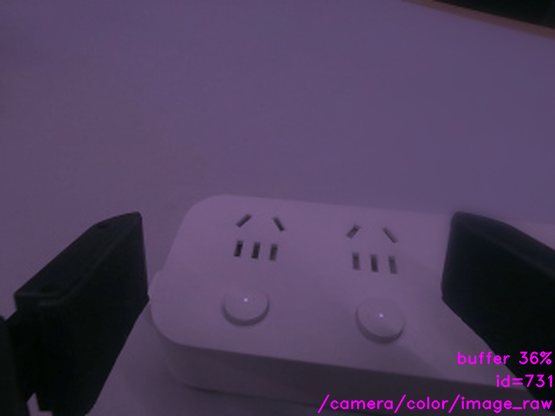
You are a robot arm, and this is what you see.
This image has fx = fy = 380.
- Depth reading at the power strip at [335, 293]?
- About 125 millimetres.
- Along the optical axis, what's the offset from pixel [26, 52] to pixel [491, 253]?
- About -238 millimetres.
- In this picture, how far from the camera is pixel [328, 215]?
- About 151 millimetres.
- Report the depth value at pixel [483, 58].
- About 344 millimetres.
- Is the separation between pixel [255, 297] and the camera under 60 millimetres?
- No.
